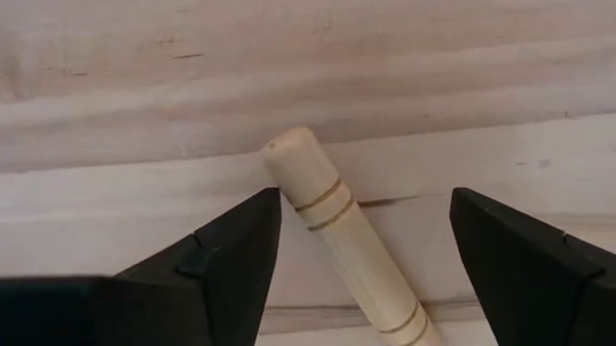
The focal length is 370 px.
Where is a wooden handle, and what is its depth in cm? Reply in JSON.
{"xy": [300, 166], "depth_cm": 10.6}
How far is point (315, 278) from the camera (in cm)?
12.4
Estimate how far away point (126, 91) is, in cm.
11.3
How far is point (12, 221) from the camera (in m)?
0.121
